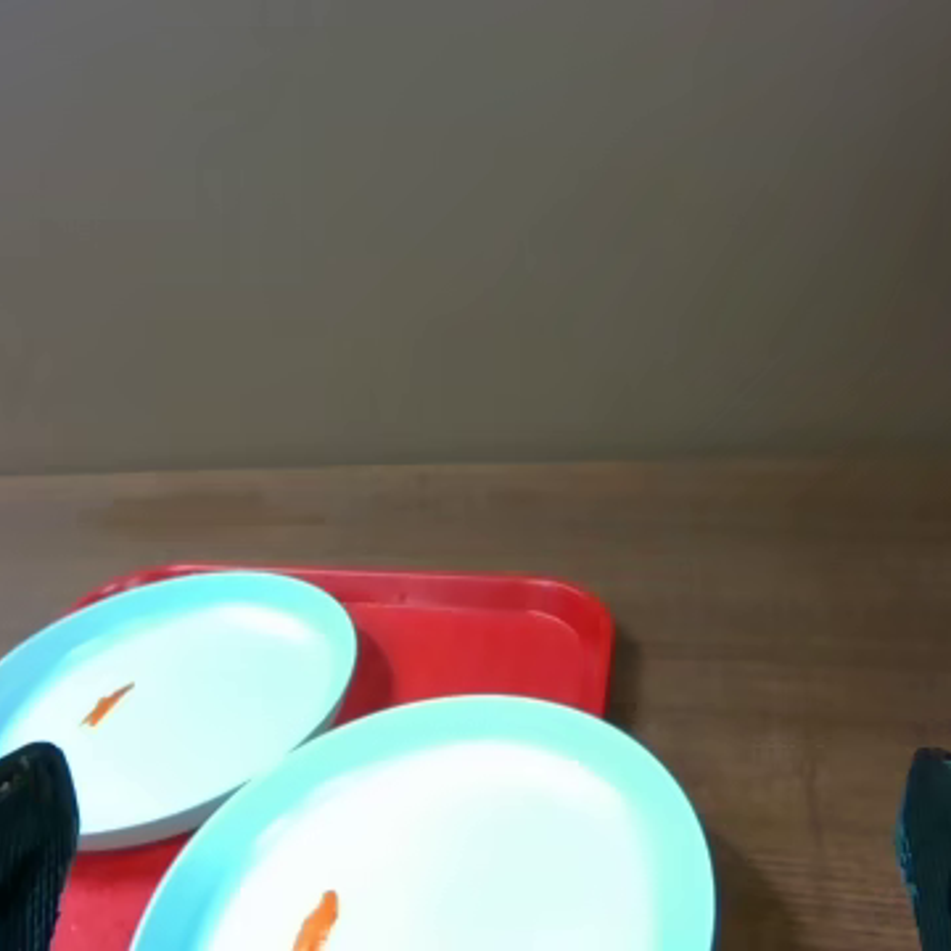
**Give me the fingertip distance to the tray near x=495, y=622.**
approx. 357 mm

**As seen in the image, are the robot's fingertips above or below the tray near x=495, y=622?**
below

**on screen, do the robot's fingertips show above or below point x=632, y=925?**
above

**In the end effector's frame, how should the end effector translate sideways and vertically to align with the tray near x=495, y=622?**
2 mm right, then 186 mm down

